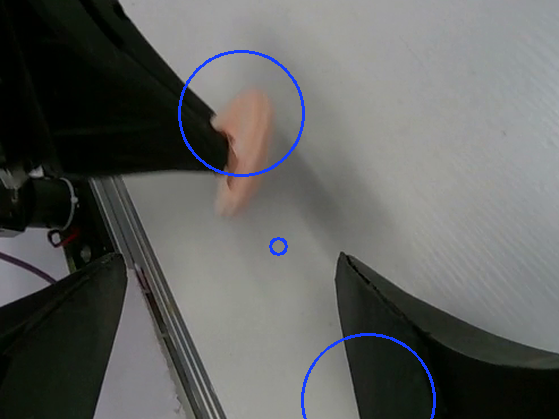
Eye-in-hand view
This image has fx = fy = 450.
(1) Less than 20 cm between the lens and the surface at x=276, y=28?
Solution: Nope
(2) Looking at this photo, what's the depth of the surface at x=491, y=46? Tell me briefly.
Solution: That's 26 cm.
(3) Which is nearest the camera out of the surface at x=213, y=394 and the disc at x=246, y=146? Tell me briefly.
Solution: The disc at x=246, y=146, by the look of it.
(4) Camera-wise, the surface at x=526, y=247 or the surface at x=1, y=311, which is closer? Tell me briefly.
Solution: I'd say the surface at x=1, y=311.
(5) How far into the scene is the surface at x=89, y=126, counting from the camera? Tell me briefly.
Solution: About 19 cm.
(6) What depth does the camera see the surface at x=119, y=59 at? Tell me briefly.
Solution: The camera is 17 cm from the surface at x=119, y=59.
